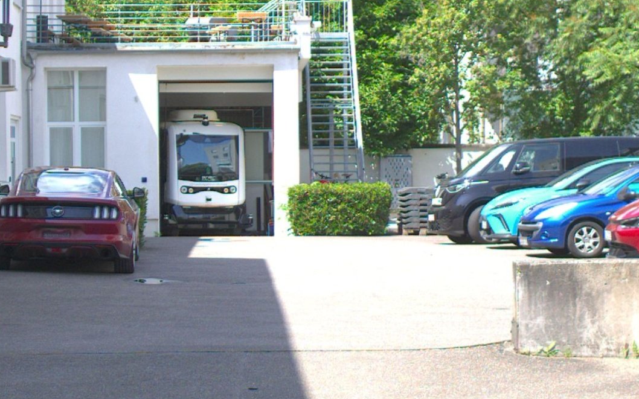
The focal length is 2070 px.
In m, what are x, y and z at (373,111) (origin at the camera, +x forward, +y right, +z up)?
(53.62, 1.39, 2.27)

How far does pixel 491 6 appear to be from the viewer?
49.3 metres

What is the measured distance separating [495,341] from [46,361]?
368 cm

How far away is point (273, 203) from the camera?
157 feet

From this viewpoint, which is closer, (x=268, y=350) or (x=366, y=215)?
(x=268, y=350)

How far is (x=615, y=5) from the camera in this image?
48724mm

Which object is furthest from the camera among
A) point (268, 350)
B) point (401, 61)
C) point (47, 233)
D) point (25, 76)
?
point (401, 61)

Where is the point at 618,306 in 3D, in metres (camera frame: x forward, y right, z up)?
(14.43, 2.06, -0.74)

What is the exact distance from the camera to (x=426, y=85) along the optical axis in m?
54.5

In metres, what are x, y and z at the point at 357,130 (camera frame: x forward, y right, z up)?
(48.68, 0.90, 1.62)

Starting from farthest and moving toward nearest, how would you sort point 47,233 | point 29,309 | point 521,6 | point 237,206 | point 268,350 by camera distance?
point 521,6 > point 237,206 > point 47,233 > point 29,309 > point 268,350

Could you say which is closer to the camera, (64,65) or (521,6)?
(64,65)

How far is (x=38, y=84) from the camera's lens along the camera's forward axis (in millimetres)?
42843

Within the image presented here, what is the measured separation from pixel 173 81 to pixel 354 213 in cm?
506

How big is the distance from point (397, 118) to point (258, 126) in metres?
3.67

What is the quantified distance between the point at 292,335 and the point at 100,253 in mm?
9936

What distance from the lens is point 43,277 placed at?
24.9 m

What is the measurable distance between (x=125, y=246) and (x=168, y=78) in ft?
57.0

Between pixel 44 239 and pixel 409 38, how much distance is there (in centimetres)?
2577

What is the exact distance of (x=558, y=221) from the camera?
31.5m

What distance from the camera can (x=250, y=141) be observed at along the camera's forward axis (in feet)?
152

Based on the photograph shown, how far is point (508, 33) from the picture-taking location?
50529 millimetres
